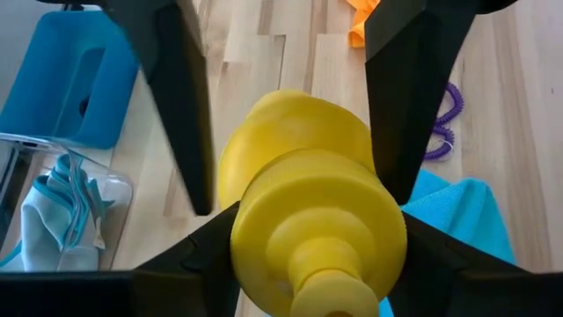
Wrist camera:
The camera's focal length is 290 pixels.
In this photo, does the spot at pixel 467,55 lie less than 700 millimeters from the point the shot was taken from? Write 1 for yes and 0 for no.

1

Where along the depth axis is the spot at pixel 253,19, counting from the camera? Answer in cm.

Somewhere near 41.9 centimeters.

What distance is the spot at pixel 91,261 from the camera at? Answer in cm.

It's about 33.0 centimeters away.

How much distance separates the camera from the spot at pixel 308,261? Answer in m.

It's about 0.062 meters away.

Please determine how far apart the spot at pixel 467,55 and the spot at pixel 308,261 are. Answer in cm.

Approximately 39.6 centimeters.

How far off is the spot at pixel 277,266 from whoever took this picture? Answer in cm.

Roughly 7.0 centimeters.

